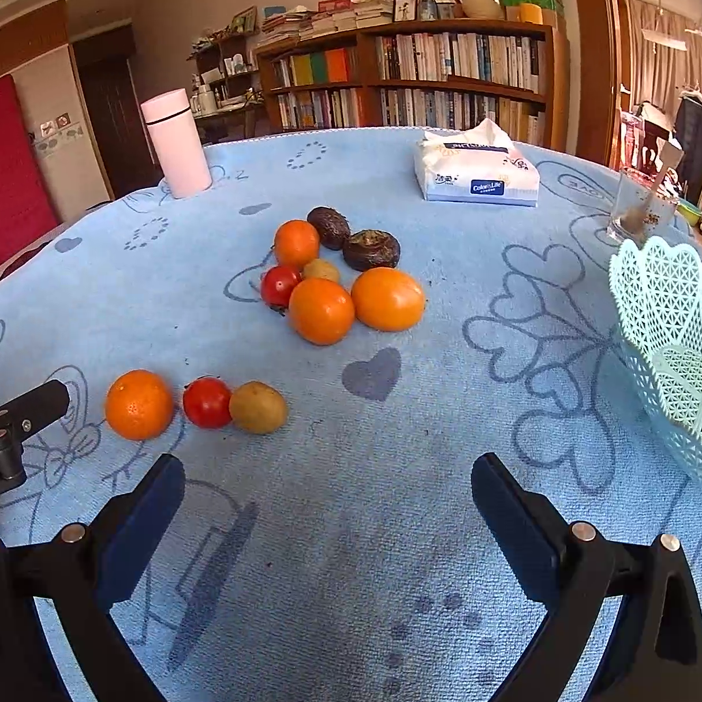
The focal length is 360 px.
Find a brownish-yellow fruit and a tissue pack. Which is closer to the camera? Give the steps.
Brownish-yellow fruit: pixel (256, 406), depth ≈ 16.2 cm
Tissue pack: pixel (480, 165), depth ≈ 29.0 cm
Comparison: 16.2 < 29.0
Closer: brownish-yellow fruit
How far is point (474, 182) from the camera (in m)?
0.297
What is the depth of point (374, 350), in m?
0.201
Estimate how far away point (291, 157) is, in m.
0.451
